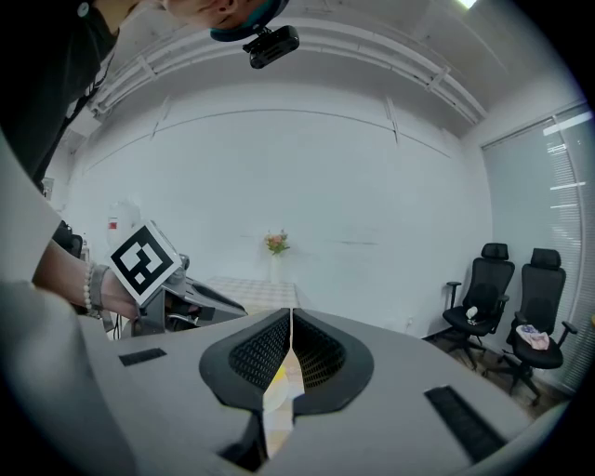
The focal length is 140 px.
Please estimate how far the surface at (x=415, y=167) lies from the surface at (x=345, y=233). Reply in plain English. Straight line: 35.0 inches.
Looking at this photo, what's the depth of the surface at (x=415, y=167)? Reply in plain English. 36.0 inches from the camera.
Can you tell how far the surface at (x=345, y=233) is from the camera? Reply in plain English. Roughly 36.5 inches from the viewpoint.
